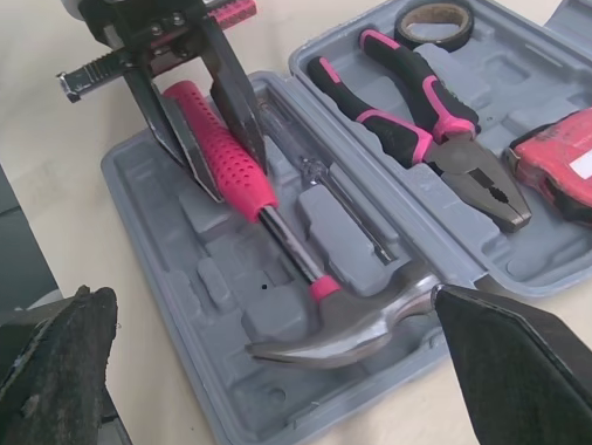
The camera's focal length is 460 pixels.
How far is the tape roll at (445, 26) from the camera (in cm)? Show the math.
Physical span ≈ 4.5 cm
Edge pixels: (396, 23), (472, 28)
Apparent span = sqrt((472 - 396)^2 + (28 - 23)^2) = 76 px
Depth = focal length * physical span / apparent span = 460 * 4.5 / 76 = 27.2 cm
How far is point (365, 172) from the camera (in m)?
0.230
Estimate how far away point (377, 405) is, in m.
0.191
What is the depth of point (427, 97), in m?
0.245
